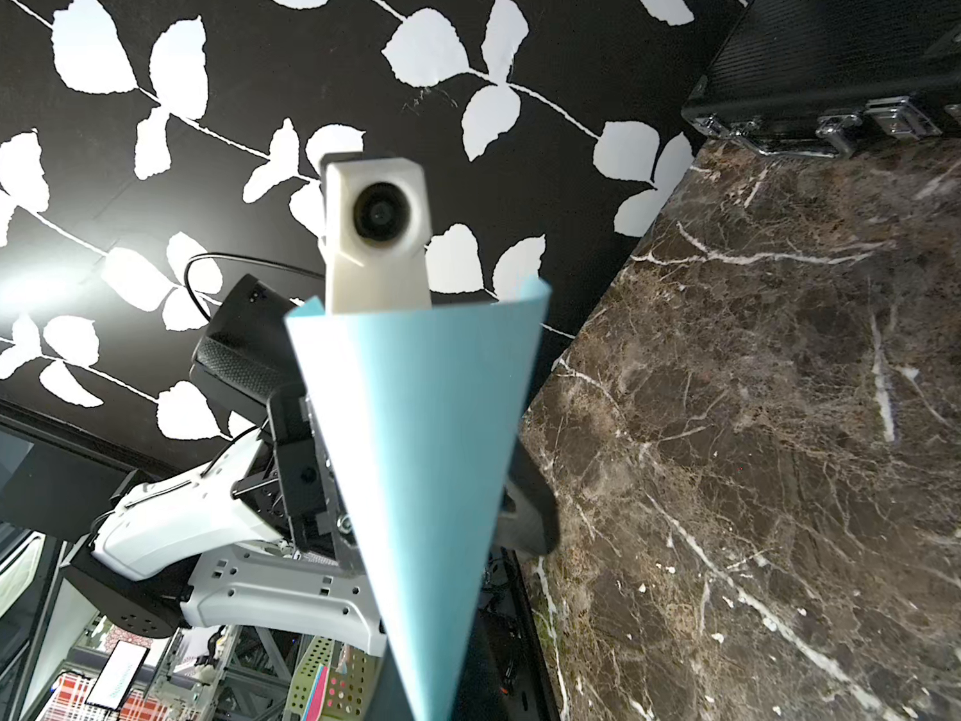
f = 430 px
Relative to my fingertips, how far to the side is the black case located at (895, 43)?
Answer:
right by 0.306m
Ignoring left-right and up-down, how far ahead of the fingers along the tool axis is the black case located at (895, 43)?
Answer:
approximately 0.280m
